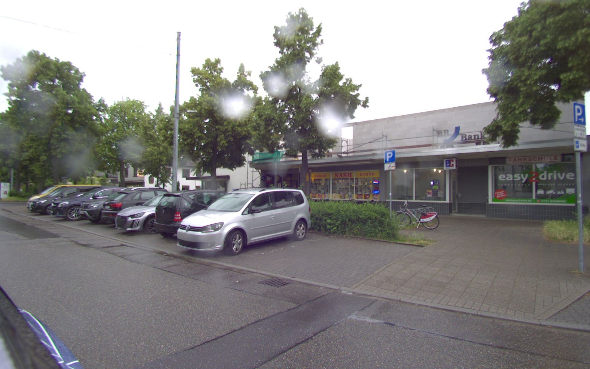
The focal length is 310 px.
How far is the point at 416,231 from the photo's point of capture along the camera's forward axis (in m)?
11.4

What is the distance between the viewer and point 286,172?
26.6 m

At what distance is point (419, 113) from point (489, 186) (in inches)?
232

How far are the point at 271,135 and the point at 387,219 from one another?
9.48m

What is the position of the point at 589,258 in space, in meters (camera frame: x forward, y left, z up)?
(6.93, -6.76, -1.65)

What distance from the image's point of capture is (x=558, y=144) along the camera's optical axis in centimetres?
1413

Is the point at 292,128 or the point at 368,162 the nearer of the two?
the point at 292,128

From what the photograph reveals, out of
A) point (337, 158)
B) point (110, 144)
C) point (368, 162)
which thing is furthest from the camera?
point (110, 144)

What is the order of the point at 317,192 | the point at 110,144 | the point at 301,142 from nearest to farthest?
the point at 301,142 < the point at 317,192 < the point at 110,144

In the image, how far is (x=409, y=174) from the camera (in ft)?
76.2

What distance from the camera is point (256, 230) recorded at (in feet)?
26.6

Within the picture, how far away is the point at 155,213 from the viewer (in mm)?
9813

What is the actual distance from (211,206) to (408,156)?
1357 centimetres

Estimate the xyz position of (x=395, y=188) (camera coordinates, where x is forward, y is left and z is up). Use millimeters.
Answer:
(22328, -7683, -383)

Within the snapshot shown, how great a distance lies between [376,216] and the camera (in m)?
10.0

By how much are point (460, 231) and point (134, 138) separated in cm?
2942

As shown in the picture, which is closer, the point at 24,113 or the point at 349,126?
the point at 349,126

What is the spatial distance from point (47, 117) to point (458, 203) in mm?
32906

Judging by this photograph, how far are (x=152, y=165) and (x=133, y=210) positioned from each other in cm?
2573

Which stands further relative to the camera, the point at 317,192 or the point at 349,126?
the point at 317,192

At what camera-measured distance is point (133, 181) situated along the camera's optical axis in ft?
178

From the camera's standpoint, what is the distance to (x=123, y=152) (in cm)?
3298

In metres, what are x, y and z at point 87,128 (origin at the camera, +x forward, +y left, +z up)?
(28.87, 19.14, 5.01)
